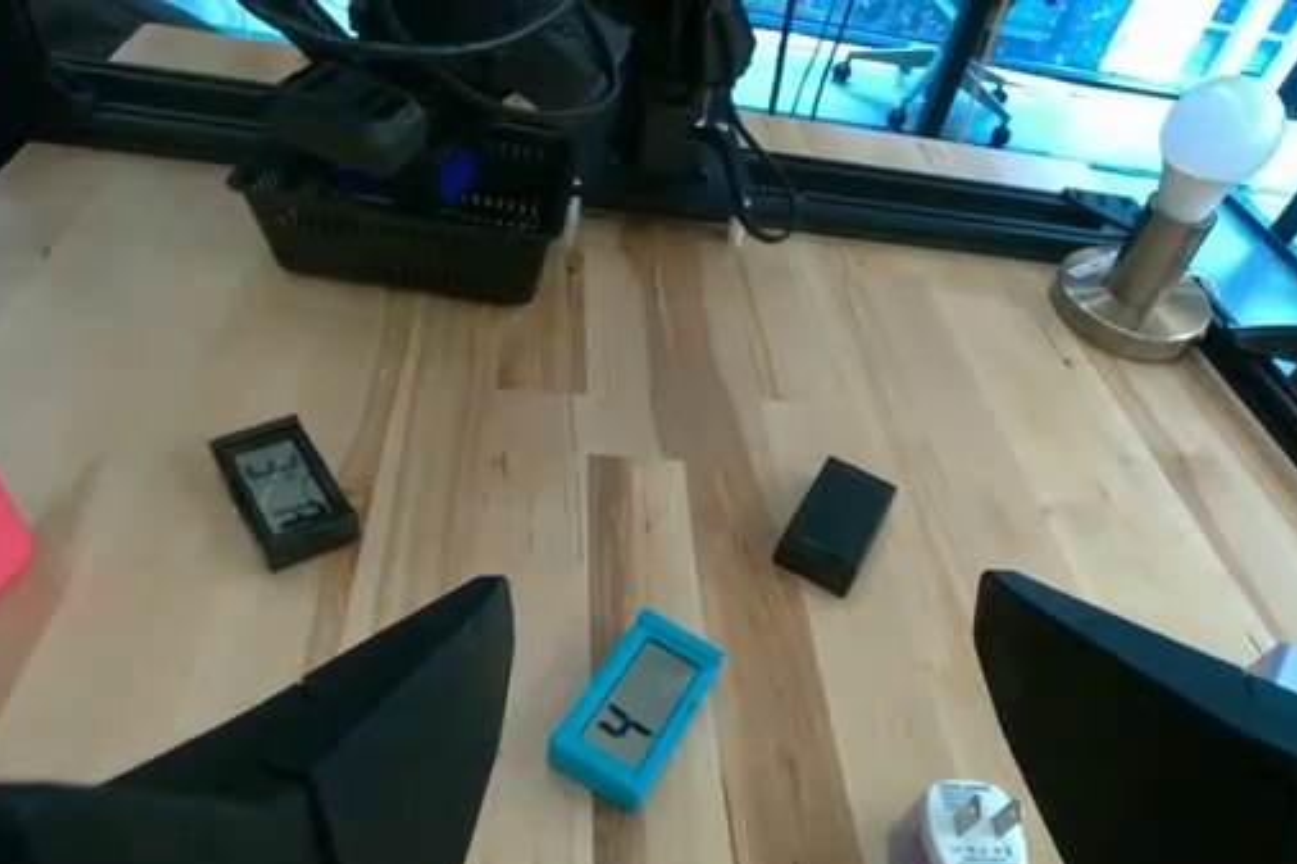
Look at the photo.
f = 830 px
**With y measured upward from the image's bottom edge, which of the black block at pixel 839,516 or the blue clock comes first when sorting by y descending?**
the black block

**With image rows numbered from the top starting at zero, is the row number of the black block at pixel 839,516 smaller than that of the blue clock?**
yes

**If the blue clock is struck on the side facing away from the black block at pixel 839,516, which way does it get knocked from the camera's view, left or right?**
right

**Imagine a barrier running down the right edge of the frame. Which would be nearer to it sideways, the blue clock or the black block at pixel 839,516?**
the black block

